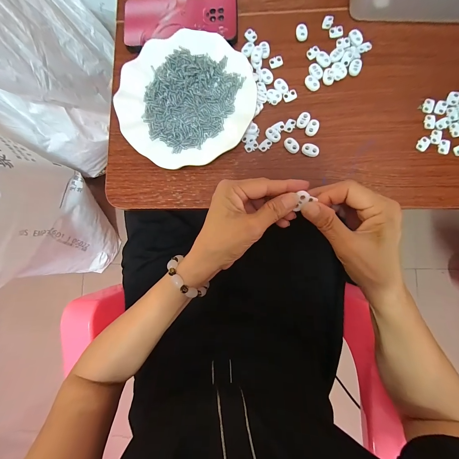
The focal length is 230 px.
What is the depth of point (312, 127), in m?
0.30
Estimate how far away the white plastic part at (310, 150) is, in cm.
30.5
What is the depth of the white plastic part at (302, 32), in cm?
32.1
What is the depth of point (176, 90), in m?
0.30
